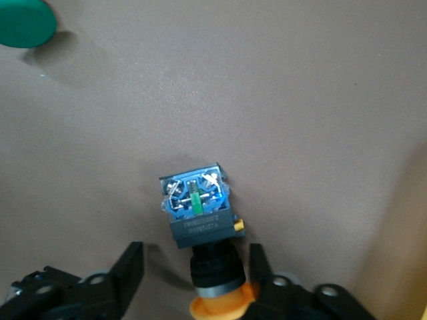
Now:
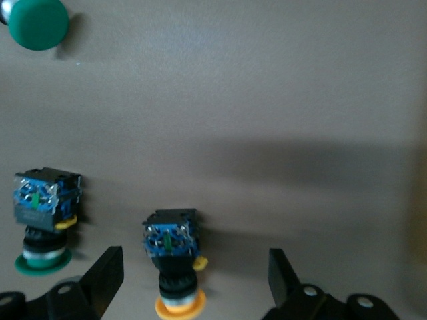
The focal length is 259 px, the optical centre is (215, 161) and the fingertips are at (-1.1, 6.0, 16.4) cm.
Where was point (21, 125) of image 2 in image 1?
out of view
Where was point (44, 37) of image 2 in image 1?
[15, 35]
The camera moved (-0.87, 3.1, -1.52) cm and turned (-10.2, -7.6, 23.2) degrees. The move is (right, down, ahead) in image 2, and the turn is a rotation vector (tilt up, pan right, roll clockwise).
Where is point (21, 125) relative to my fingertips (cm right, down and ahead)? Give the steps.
In image 1: out of view, so can't triangulate
Estimated depth ≈ 20.4 cm
Right of the camera = (x - centre x) * depth / focal length = (21 - 215) * 20.4 / 259 = -15.3 cm
Down from the camera = (y - centre y) * depth / focal length = (125 - 161) * 20.4 / 259 = -2.8 cm
From the fingertips = (right, down, depth) - fingertips = (-15.3, -2.8, 20.4) - (-1.1, 6.0, 16.4) = (-14.2, -8.8, 4.0) cm
Would closing now pinch that exact spot? no
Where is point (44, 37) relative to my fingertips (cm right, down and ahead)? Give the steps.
In image 1: (15, 35)
Lens distortion: small
Without the rotation = (15, 35) rotated by (10.2, 7.6, -23.2) degrees = (12, 74)
Parallax in y = 74 - 37 = 37 px
Pixels from centre = 74 - 161 = -87 px
Depth = (focal length * move down - pixels from centre * move ahead) / parallax = (259 * 3.1 - (-87) * (-1.52)) / 37 = (802.9 - 132.24) / 37 = 670.66 / 37 = 18.1 cm
Right of the camera ≈ -12.1 cm
Down from the camera ≈ -8.8 cm
From the fingertips = (right, down, depth) - fingertips = (-12.1, -8.8, 18.1) - (-1.1, 6.0, 16.4) = (-11.0, -14.8, 1.7) cm
Would closing now pinch that exact spot? no
